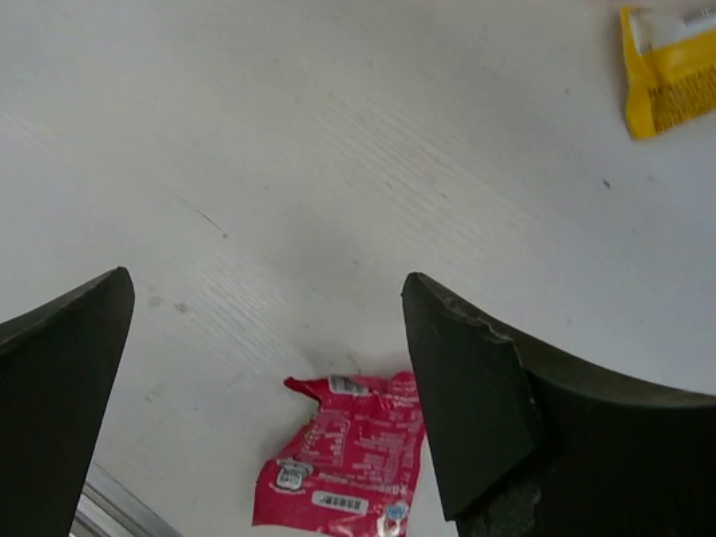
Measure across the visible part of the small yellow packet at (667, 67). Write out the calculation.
Actual size: about 5.3 cm
Opposite edges: (667, 16), (669, 128)
Size in the image = sqrt((669 - 667)^2 + (128 - 16)^2) = 112 px
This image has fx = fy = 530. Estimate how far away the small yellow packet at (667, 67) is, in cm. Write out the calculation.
Distance = focal length * actual size / size in the image = 530 * 5.3 / 112 = 25.1 cm
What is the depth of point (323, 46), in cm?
27.8
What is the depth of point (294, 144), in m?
0.28
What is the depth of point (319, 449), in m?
0.27
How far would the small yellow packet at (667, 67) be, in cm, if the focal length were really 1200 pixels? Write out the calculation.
Distance = focal length * actual size / size in the image = 1200 * 5.3 / 112 = 56.8 cm
